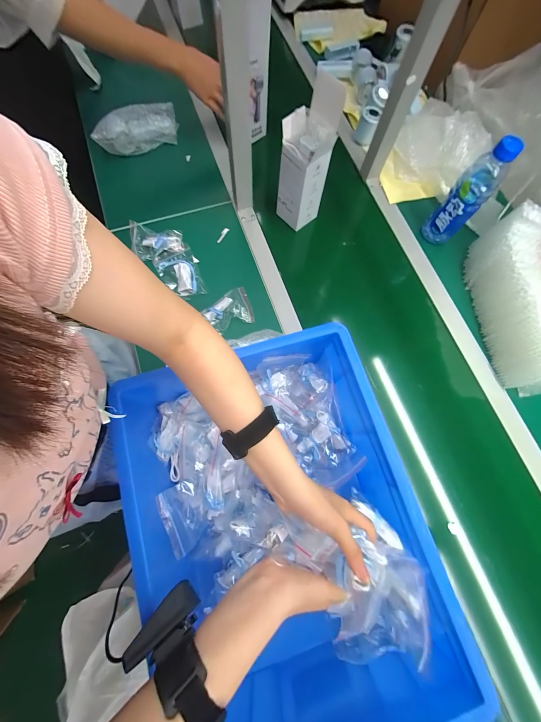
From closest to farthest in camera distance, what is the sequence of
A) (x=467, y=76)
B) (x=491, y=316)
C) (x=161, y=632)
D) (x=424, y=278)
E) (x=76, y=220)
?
(x=76, y=220) → (x=161, y=632) → (x=491, y=316) → (x=424, y=278) → (x=467, y=76)

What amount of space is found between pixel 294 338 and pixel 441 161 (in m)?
0.671

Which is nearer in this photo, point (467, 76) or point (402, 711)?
point (402, 711)

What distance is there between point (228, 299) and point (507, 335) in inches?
21.89

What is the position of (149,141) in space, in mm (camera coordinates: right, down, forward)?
(-302, -547, 663)

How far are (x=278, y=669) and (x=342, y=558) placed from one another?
10.77 inches

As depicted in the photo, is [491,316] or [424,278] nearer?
[491,316]

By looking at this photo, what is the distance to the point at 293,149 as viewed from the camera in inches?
19.99

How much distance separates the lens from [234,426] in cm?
28.3

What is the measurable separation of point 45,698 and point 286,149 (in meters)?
1.517

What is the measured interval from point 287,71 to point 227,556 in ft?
4.195

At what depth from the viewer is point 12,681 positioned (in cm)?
79.0

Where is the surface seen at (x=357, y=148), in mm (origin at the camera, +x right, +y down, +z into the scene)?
(243, -594, 746)

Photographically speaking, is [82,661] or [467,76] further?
[467,76]

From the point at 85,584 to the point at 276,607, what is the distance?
1.261 m

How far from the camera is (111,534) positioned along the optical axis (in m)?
1.127

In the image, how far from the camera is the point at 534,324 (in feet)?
1.546

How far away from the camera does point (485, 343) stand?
0.568 metres

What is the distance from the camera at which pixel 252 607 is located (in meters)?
0.250

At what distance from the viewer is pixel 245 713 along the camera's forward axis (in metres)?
0.351

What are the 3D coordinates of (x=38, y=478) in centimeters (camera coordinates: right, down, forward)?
(-14.0, 7.1, 16.1)

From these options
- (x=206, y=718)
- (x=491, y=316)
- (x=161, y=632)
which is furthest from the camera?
(x=491, y=316)

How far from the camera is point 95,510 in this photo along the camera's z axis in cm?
39.4
